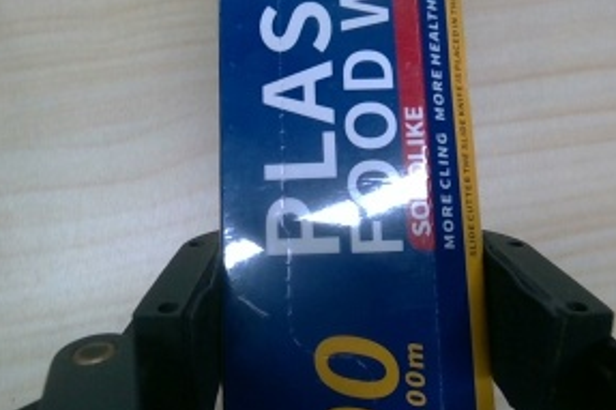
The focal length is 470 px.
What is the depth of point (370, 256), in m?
0.078
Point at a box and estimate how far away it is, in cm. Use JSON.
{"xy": [359, 393], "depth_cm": 7.5}
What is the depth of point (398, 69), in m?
0.084
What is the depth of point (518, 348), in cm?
7.5
